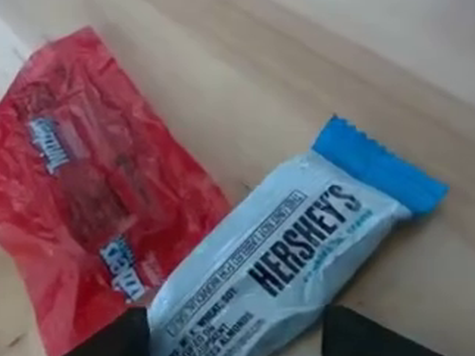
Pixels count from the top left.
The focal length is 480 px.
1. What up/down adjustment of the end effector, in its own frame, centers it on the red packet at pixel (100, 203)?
Up: 0.02 m
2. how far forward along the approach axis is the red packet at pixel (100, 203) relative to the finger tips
0.03 m
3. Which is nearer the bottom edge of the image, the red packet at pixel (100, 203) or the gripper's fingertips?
The gripper's fingertips
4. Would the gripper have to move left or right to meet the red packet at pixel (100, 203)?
Left
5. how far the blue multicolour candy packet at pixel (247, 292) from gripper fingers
0.01 m
